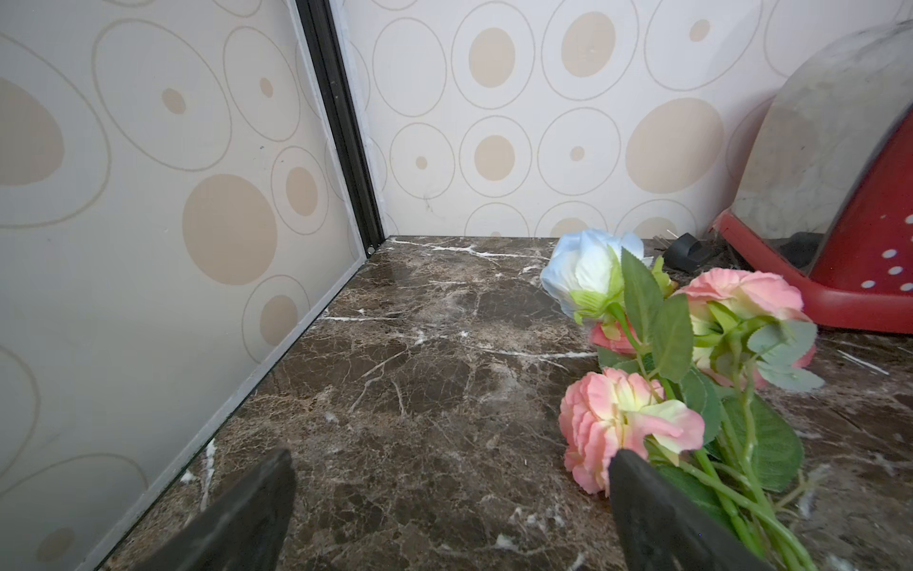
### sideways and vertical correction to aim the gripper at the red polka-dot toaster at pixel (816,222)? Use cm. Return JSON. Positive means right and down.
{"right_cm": 29.2, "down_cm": -1.4}

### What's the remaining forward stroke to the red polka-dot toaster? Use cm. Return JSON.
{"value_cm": 18.6}

